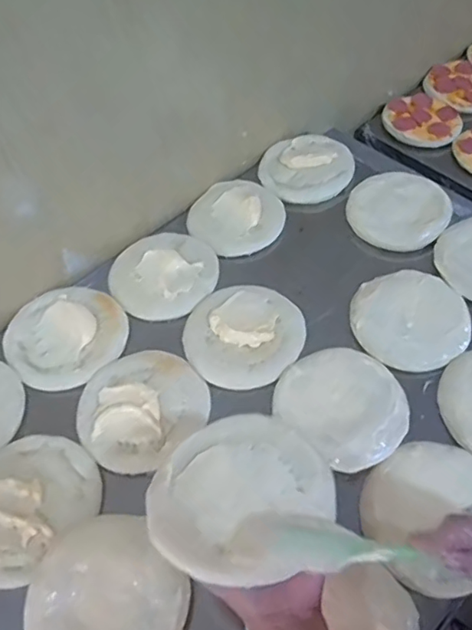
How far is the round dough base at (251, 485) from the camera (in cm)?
45.3
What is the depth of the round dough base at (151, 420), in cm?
63.9
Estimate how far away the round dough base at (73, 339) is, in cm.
70.5
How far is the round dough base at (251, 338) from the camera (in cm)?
69.5
